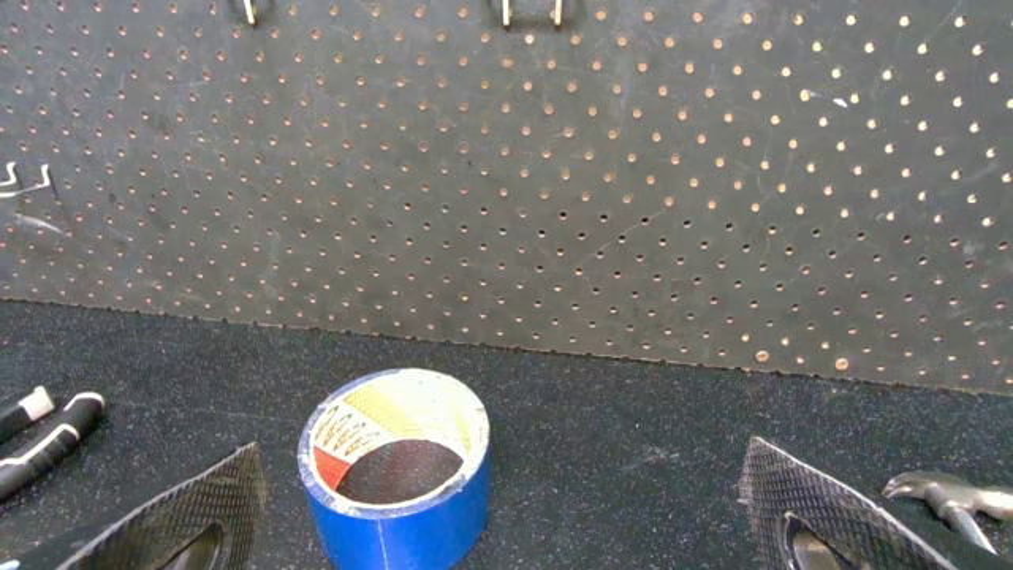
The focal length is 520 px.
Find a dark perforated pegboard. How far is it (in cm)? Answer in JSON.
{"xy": [673, 181], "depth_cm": 31.3}
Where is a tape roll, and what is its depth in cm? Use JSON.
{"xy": [396, 464], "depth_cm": 28.7}
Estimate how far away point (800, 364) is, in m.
0.35
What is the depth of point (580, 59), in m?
0.29
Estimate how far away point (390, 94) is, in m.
0.32
